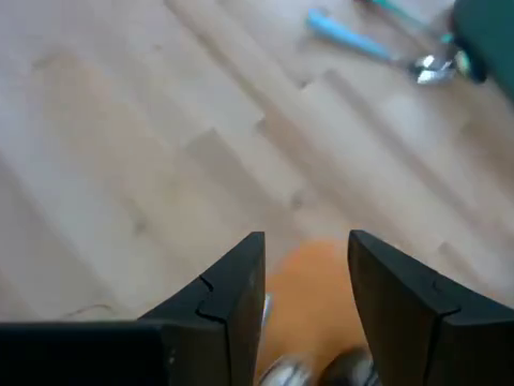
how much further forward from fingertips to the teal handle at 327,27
0.266 meters.

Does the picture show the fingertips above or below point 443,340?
Above.

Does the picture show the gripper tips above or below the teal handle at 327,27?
Below.

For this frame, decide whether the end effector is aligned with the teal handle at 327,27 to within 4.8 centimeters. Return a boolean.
False

